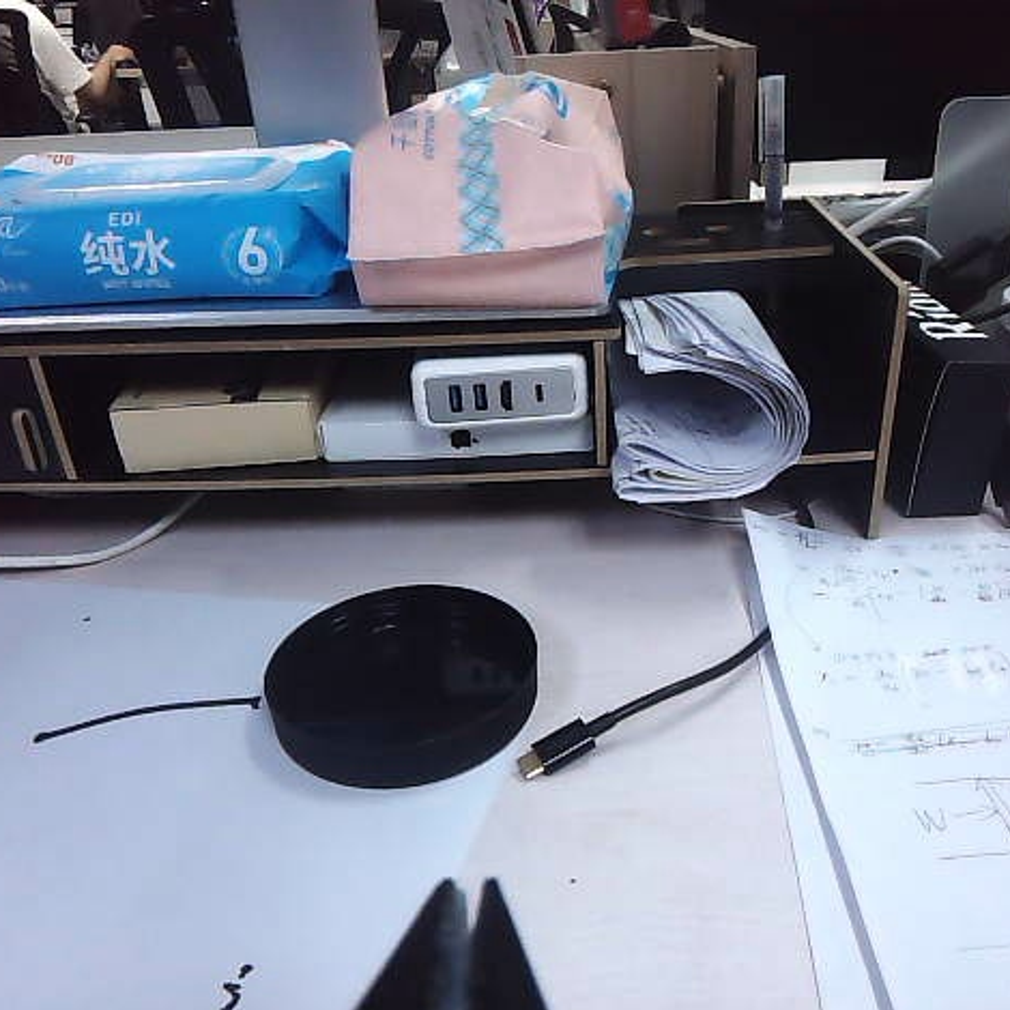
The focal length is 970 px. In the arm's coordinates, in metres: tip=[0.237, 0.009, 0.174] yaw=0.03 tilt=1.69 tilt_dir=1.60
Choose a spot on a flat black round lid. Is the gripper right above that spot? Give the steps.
Flat black round lid: pixel (400, 684)
Going straight down, the gripper lands: below the image
Offset right in the image ≈ -0.065 m
Offset up in the image ≈ 0.234 m
Image right, in the arm's axes = (cos(yaw), sin(yaw)) = (cos(0.03), sin(0.03)) = (1.000, 0.030)
Image up, in the arm's axes = (-sin(yaw), cos(yaw)) = (-0.030, 1.000)
Move = offset right × image right + offset up × image up = -0.065 × (1.000, 0.030) + 0.234 × (-0.030, 1.000) = (-0.072, 0.232) m
Goal = tip + move = (0.237, 0.009) + (-0.072, 0.232) = (0.165, 0.241) m
Distance to move = √((-0.072)² + 0.232²) = 0.243 m
Lined up (within 0.02 m)? 0.243 ≥ 0.02, so no
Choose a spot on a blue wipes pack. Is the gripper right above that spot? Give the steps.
Blue wipes pack: pixel (114, 226)
Going straight down, the gripper lands: below the image
Offset right in the image ≈ -0.186 m
Offset up in the image ≈ 0.346 m
Image right, in the arm's axes = (cos(yaw), sin(yaw)) = (cos(0.03), sin(0.03)) = (1.000, 0.030)
Image up, in the arm's axes = (-sin(yaw), cos(yaw)) = (-0.030, 1.000)
Move = offset right × image right + offset up × image up = -0.186 × (1.000, 0.030) + 0.346 × (-0.030, 1.000) = (-0.196, 0.340) m
Goal = tip + move = (0.237, 0.009) + (-0.196, 0.340) = (0.041, 0.349) m
Distance to move = √((-0.196)² + 0.340²) = 0.392 m
Lined up (within 0.02 m)? 0.392 ≥ 0.02, so no
